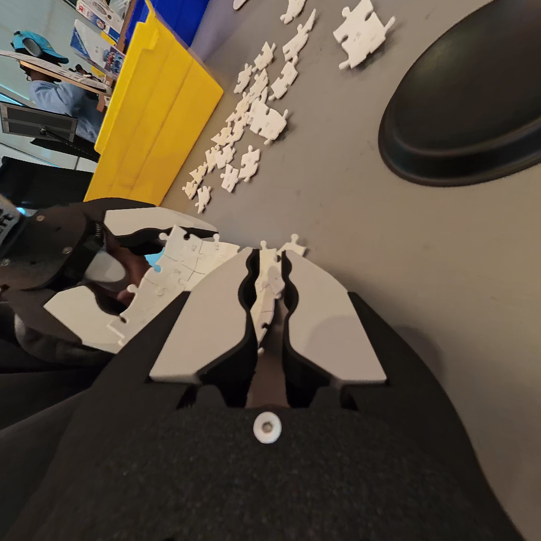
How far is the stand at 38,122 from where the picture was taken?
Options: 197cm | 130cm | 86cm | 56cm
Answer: 130cm
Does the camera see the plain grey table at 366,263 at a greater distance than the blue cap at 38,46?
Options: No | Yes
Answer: No
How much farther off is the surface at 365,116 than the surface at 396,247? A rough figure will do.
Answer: 3cm
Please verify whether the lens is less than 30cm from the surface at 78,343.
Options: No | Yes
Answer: Yes
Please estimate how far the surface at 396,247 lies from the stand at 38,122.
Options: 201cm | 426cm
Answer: 201cm
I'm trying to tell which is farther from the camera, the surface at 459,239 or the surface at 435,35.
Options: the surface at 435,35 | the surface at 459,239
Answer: the surface at 435,35
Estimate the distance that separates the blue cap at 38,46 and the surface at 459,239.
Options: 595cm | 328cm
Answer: 328cm
